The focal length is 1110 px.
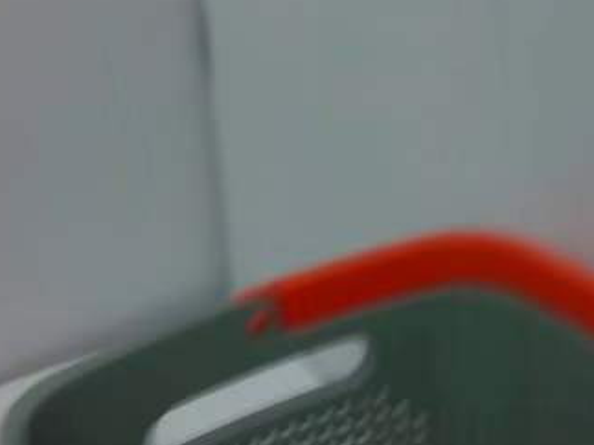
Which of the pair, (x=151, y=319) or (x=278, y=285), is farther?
(x=151, y=319)

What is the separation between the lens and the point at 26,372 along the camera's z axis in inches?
31.85

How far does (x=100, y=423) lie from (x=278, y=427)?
0.094m

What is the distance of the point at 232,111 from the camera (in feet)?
2.564

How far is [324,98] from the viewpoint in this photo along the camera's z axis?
668mm

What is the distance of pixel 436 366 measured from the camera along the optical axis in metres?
0.552

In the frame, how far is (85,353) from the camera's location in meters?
0.834

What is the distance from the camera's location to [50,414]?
444mm

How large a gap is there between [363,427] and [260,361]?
0.076 metres

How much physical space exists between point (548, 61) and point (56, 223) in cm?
41.5

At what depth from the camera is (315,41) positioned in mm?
657

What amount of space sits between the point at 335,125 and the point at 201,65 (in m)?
0.172

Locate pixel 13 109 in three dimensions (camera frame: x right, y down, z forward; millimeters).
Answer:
(-187, -75, 746)

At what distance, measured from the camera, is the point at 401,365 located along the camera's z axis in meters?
0.547

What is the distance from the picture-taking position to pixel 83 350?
2.724ft

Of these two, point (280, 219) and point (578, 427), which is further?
point (280, 219)

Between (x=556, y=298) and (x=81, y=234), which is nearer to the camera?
(x=556, y=298)

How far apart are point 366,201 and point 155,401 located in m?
0.224

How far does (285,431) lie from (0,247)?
326 mm

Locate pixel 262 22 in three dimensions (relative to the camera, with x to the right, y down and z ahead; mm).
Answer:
(-22, -127, 705)

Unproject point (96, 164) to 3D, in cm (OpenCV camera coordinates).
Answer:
(-14.1, -4.1, 79.0)
